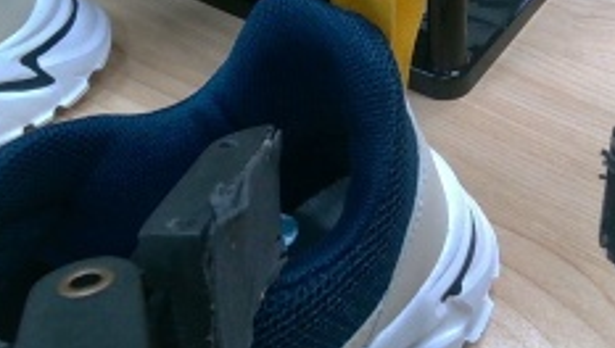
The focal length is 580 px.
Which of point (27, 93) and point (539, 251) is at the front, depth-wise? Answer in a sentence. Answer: In this photo, of point (27, 93) and point (539, 251), the one closer to the camera is point (539, 251).
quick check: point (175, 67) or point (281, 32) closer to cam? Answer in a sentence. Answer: Checking point (175, 67) against point (281, 32), the one with less depth is point (281, 32).
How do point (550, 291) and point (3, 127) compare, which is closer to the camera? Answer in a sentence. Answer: In the depth comparison of point (550, 291) and point (3, 127), the closer one is point (550, 291).
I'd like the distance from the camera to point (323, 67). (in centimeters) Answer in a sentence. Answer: The estimated depth of point (323, 67) from the camera is 12.3 centimetres.
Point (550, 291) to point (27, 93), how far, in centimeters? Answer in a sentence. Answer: The actual distance between point (550, 291) and point (27, 93) is close to 22.3 centimetres.
